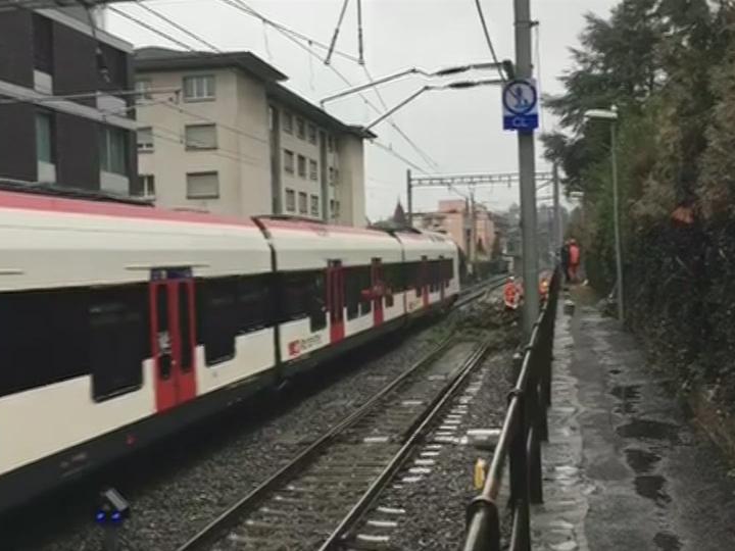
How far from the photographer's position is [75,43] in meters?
35.6

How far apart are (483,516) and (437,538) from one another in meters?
5.09

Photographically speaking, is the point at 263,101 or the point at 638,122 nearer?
the point at 638,122

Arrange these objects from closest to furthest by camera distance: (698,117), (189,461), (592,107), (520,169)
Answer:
(698,117)
(189,461)
(520,169)
(592,107)

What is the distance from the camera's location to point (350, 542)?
25.1 feet

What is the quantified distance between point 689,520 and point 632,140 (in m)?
13.2

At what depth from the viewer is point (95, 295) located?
27.1 ft

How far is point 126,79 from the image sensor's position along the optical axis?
39.7m

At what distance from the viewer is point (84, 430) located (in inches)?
312

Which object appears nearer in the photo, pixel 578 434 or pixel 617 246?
pixel 578 434

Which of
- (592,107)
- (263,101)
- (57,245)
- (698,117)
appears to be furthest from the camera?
(263,101)

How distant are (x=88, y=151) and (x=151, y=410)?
28.6m

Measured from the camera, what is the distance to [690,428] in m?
9.87

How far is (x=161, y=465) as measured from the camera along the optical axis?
1081 cm

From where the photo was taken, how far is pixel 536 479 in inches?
283

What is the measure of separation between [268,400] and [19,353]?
26.0 feet

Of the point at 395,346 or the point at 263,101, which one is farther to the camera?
the point at 263,101

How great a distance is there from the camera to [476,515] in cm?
267

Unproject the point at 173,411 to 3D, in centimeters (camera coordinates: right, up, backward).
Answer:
(-188, -132, -975)

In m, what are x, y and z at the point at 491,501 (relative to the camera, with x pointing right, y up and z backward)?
(0.36, -0.65, -2.87)

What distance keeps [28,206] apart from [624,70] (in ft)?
95.3

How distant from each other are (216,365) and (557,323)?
14.2 m

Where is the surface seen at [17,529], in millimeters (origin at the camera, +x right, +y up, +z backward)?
(-2917, -2118, -8452)
